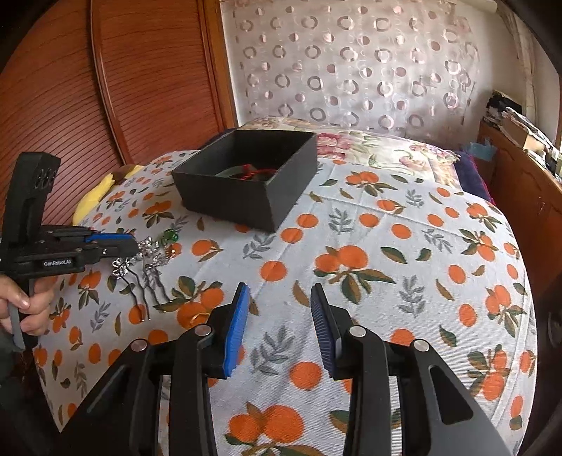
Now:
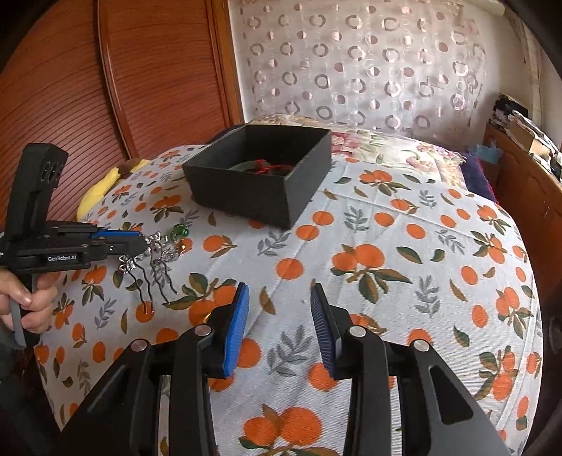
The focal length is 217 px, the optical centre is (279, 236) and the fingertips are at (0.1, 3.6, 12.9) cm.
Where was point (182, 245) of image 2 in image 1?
[172, 250]
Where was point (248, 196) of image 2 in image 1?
[233, 201]
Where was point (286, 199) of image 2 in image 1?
[269, 204]
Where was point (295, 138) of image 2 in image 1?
[285, 141]
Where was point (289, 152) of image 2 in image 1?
[280, 155]
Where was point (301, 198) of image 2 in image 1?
[286, 201]
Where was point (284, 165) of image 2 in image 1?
[270, 170]
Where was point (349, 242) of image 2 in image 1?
[333, 244]
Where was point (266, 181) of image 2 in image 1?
[249, 187]
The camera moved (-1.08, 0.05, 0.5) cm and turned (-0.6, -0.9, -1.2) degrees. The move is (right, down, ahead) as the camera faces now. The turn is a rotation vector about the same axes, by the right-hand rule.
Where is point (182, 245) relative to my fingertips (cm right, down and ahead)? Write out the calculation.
In image 1: (172, 250)
Lens distortion: small
Corrected for the turn = (172, 250) rotated by (0.6, 0.9, 1.2) degrees = (176, 245)
Disparity in x = 176 − 182 = -6 px, too small to triangulate
Estimated depth ≈ 20.0 cm
Right of the camera ≈ -9.7 cm
Down from the camera ≈ 0.9 cm
From the fingertips = (right, down, depth) − fingertips = (-9.7, 0.9, 20.0) − (0.1, 3.6, 12.9) = (-9.8, -2.7, 7.1) cm
Is that point where the fingertips would close? no
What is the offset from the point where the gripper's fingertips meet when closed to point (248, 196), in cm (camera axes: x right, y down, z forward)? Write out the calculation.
In image 1: (233, 201)
Lens distortion: small
Corrected for the turn = (233, 201) rotated by (0.6, 0.9, 1.2) degrees = (237, 198)
Disparity in x = 237 − 248 = -11 px
Pixels from centre = 237 − 279 = -42 px
Depth = (focal length × move right − pixels from centre × move ahead) / disparity = (217 × (-1.08) − (-42) × 0.5) / (-11) = (-234.36 − (-21)) / (-11) = -213.36 / (-11) = 19.4 cm
Right of the camera ≈ -2.9 cm
Down from the camera ≈ -3.7 cm
From the fingertips = (right, down, depth) − fingertips = (-2.9, -3.7, 19.4) − (0.1, 3.6, 12.9) = (-3.0, -7.3, 6.5) cm
Is that point where the fingertips would close? no
